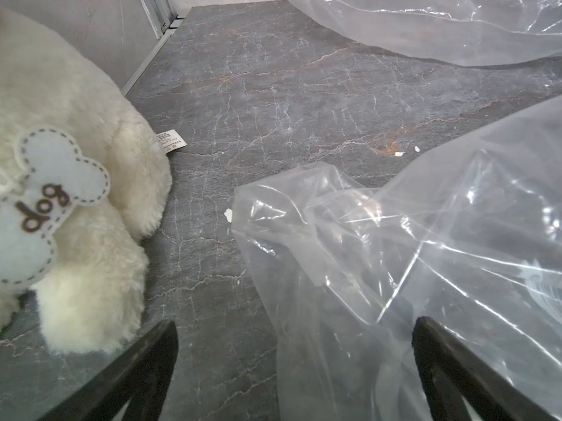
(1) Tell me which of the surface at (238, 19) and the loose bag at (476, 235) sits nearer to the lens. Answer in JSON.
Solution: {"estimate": "loose bag at (476, 235)"}
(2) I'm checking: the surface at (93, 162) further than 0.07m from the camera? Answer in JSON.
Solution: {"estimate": true}
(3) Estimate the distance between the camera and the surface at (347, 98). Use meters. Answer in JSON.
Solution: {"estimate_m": 0.213}
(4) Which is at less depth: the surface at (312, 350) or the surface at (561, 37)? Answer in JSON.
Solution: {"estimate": "surface at (312, 350)"}
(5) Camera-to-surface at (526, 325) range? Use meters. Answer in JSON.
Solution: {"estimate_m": 0.114}
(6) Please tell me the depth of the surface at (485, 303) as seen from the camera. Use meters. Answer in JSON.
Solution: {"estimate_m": 0.121}
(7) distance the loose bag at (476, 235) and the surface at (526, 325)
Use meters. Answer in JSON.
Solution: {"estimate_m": 0.046}
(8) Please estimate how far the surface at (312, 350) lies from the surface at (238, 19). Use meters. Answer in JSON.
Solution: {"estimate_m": 0.372}
